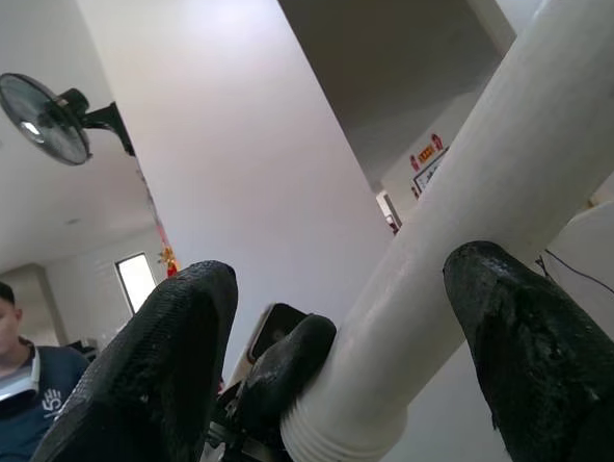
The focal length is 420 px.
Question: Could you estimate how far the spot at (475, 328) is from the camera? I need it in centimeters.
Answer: approximately 8 centimeters

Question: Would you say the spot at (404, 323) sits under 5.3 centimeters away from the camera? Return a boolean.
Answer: false

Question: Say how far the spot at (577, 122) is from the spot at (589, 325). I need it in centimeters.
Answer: approximately 4 centimeters

